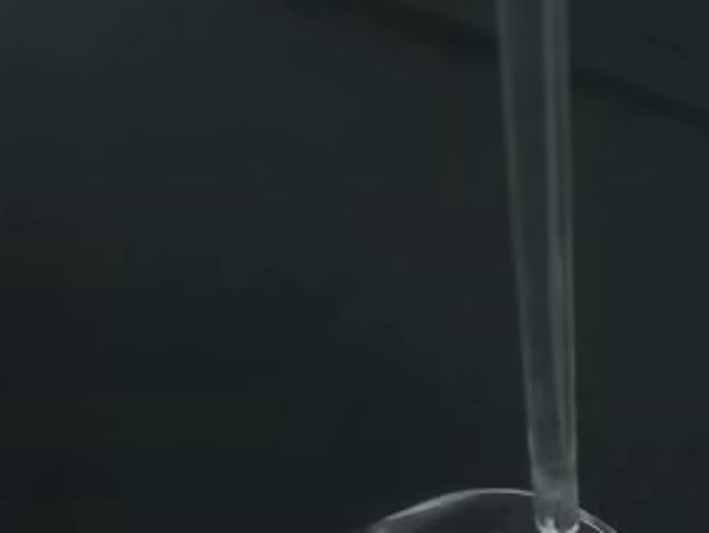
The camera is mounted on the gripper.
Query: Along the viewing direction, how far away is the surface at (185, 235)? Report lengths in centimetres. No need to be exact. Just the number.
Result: 52
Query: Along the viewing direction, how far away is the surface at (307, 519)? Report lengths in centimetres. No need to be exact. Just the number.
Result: 44
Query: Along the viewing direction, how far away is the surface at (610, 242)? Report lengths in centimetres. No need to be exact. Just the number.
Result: 52
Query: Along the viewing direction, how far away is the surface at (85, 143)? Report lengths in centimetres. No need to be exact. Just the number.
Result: 55
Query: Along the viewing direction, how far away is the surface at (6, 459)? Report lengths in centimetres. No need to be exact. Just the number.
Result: 45
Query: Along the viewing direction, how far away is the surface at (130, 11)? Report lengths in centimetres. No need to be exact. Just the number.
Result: 60
